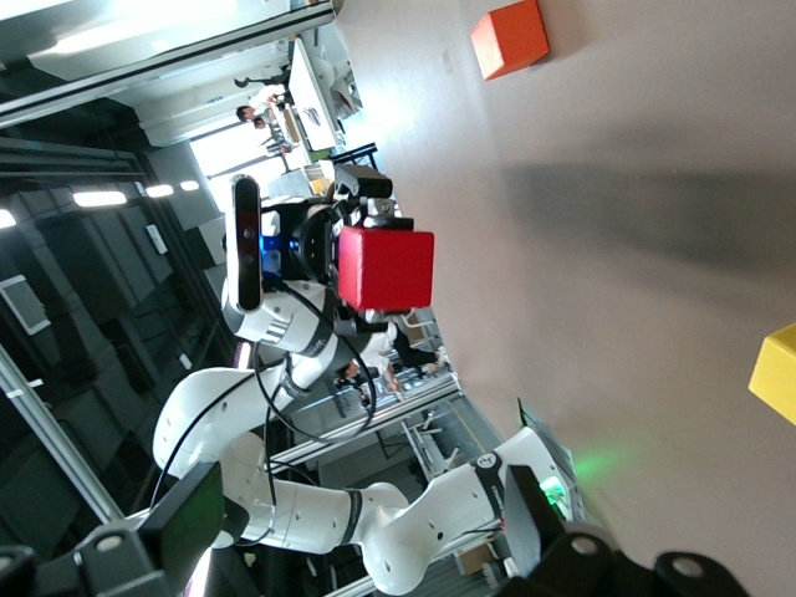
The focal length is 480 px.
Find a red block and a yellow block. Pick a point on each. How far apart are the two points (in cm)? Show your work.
Red block: pixel (386, 264), depth ~ 33.3 cm
Yellow block: pixel (772, 382), depth ~ 27.7 cm
Difference across the image ~ 23.8 cm
Depth difference = 33.3 - 27.7 = 5.6 cm
Distance = sqrt(difference across the image**2 + depth difference**2) = sqrt(23.8**2 + 5.6**2) = 24.4 cm
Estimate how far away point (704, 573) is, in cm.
9.3
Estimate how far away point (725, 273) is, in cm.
34.5
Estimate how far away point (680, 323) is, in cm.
41.2
